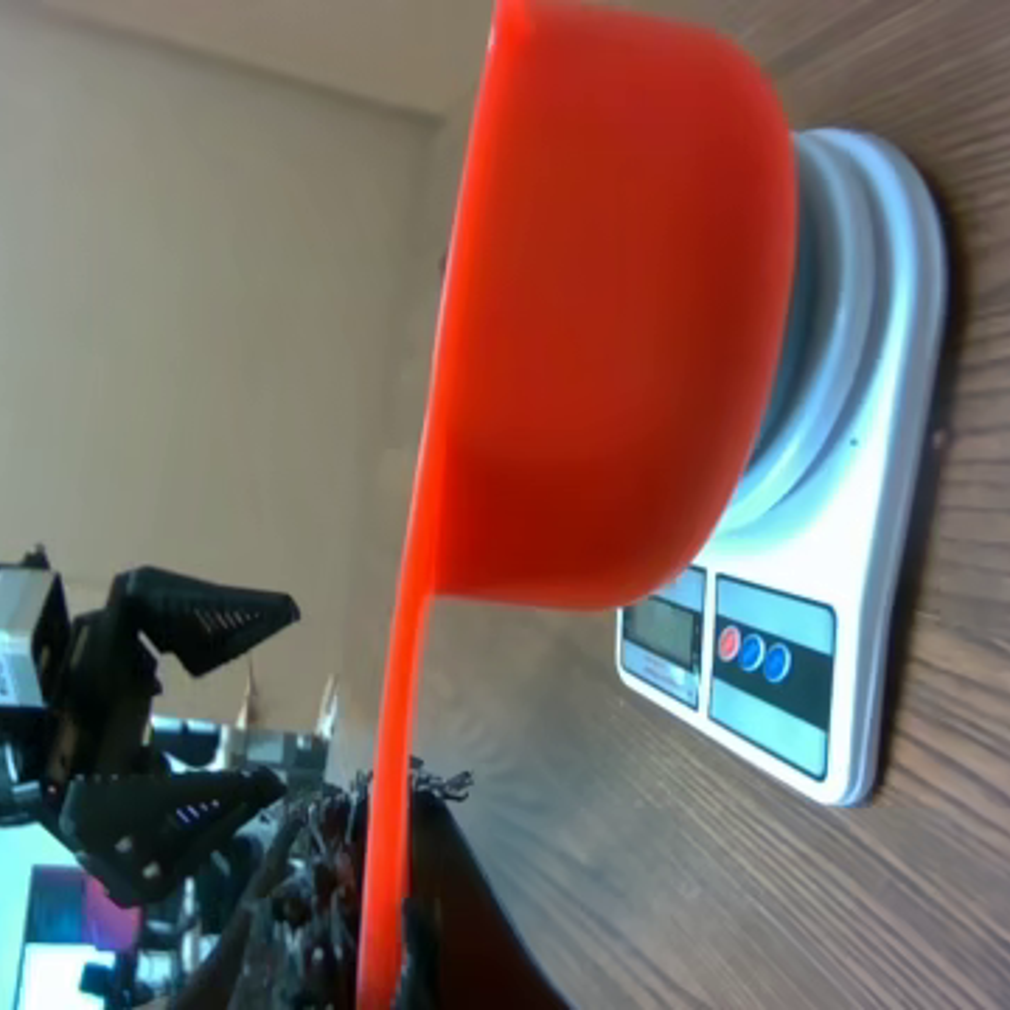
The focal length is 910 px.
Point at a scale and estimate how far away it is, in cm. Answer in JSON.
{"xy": [753, 643], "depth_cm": 31.4}
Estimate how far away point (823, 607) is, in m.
0.278
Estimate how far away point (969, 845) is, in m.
0.240
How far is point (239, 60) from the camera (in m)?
0.948
